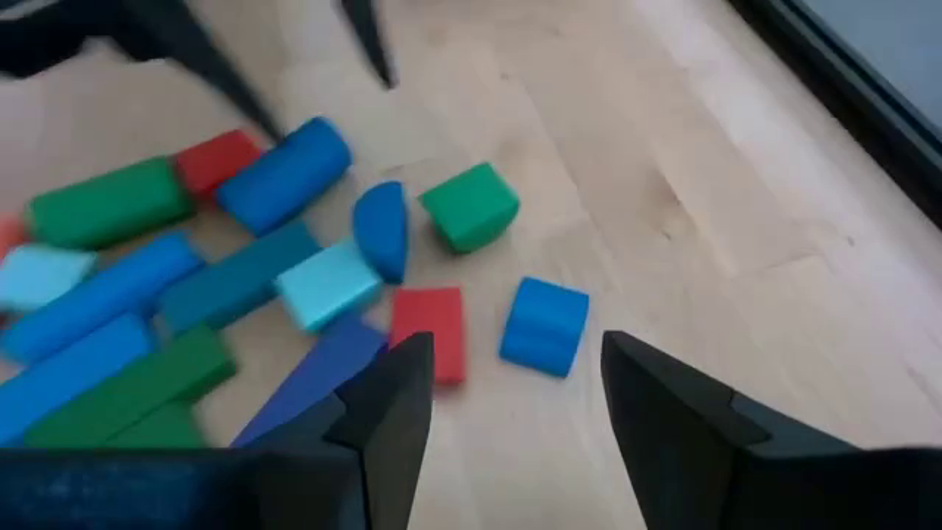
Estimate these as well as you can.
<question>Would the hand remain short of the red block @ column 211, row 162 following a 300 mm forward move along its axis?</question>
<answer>No.</answer>
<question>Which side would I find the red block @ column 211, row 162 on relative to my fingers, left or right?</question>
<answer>Left.</answer>
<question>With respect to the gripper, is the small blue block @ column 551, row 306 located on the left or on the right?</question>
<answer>Right.</answer>
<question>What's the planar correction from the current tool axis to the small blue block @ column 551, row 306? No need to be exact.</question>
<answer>20 mm to the right, 27 mm down.</answer>
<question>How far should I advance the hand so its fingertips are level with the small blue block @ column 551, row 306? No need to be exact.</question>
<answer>80 mm.</answer>
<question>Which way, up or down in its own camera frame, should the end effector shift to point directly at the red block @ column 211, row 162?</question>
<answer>Up.</answer>
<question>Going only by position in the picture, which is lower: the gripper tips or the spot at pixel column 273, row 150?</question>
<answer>The gripper tips.</answer>
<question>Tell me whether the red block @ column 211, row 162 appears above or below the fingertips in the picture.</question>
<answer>Above.</answer>
